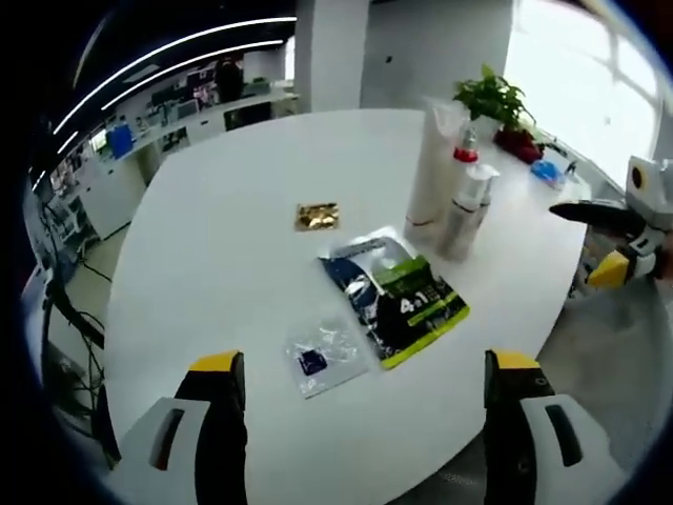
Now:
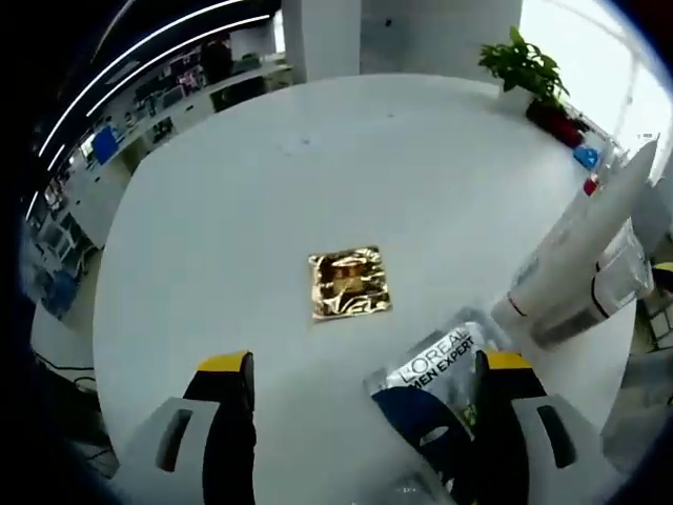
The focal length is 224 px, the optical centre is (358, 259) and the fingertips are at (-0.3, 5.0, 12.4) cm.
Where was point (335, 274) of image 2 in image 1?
[311, 212]
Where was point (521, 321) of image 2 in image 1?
[425, 239]
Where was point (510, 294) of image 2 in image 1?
[408, 215]
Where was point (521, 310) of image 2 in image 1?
[414, 222]
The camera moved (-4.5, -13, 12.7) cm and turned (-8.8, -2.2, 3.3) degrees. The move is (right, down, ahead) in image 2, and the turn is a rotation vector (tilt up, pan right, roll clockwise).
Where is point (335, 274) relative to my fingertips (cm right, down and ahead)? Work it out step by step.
Same point in image 1: (311, 212)
Lens distortion: small
With the camera's turn undone = (311, 212) rotated by (8.8, 2.2, -3.3) degrees = (314, 178)
Parallax in y = 178 - 274 = -96 px
Pixels from centre = 178 - 259 = -81 px
Depth = (focal length * move down - pixels from centre * move ahead) / parallax = (224 * (-13) - (-81) * 12.7) / (-96) = (-2912 - (-1028.7)) / (-96) = -1883.3 / (-96) = 19.6 cm
Right of the camera = (x - centre x) * depth / focal length = (335 - 358) * 19.6 / 224 = -2.0 cm
Down from the camera = (y - centre y) * depth / focal length = (274 - 259) * 19.6 / 224 = 1.3 cm
From the fingertips = (right, down, depth) - fingertips = (-2.0, 1.3, 19.6) - (-0.3, 5.0, 12.4) = (-1.7, -3.7, 7.2) cm
Would closing now pinch that exact spot? no
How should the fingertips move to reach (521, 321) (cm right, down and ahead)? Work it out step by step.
Same point in image 1: (425, 239)
Lens distortion: too large to triangulate
Depth ≈ 14.2 cm
Right of the camera ≈ 13.4 cm
Down from the camera ≈ 5.1 cm
From the fingertips = (right, down, depth) - fingertips = (13.4, 5.1, 14.2) - (-0.3, 5.0, 12.4) = (13.7, 0.1, 1.8) cm
Would closing now pinch that exact spot? no
